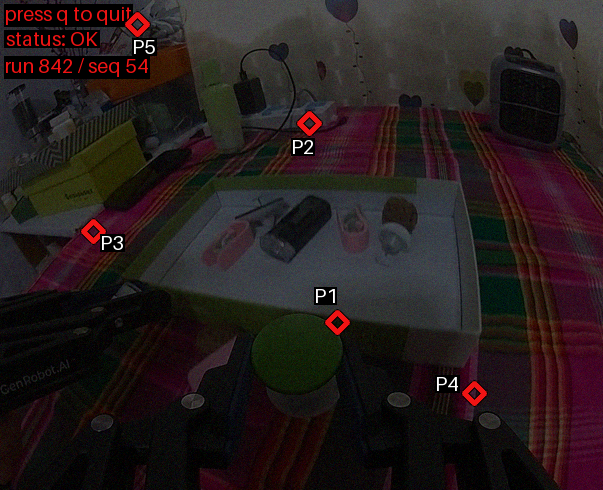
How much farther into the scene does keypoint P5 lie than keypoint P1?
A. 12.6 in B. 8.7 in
A
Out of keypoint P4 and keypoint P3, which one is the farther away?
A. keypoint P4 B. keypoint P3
B
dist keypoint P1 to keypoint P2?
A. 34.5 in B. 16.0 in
B
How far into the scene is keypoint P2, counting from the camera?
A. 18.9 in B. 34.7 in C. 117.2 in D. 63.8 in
A
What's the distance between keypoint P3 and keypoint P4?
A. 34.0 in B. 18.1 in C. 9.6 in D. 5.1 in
B
